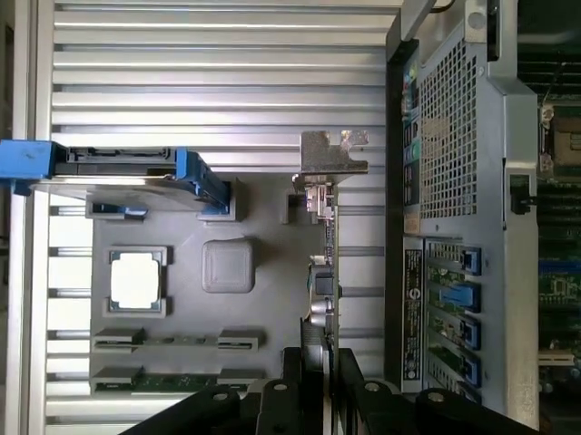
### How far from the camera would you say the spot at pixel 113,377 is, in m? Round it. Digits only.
0.31

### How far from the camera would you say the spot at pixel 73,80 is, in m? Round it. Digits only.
0.35

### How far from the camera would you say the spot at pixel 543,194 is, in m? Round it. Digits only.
0.32

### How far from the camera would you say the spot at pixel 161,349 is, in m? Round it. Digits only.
0.30

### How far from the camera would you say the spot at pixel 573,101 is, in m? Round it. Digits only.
0.33

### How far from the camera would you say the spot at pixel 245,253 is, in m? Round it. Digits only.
0.20

